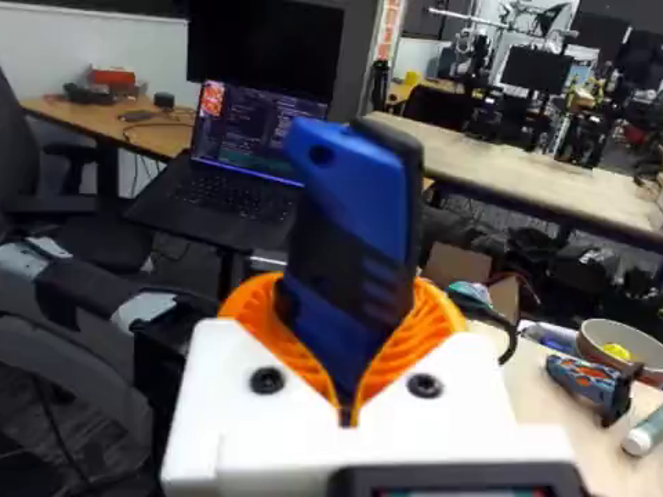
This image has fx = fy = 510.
**Question:** Report the point-to-point distance between point (497, 245) and point (206, 113). Give it in meters. Leave out the unit.
**Answer:** 1.81

**Question:** Does the camera see point (455, 120) at a greater distance than point (98, 160)? Reply YES or NO.
**Answer:** YES

**Question:** Find the depth of point (206, 113). Give it in meters. Leave out the unit.
**Answer:** 1.13

**Question:** Is point (484, 113) more distant from the camera than 3 m? Reply YES or NO.
**Answer:** NO

**Question:** How much distance lies between point (484, 113) and point (455, 120), point to point in meters? Leave out the unit.
**Answer:** 0.93

**Question:** Camera-to-point (8, 68) range in meters? Leave out the unit.
**Answer:** 1.77

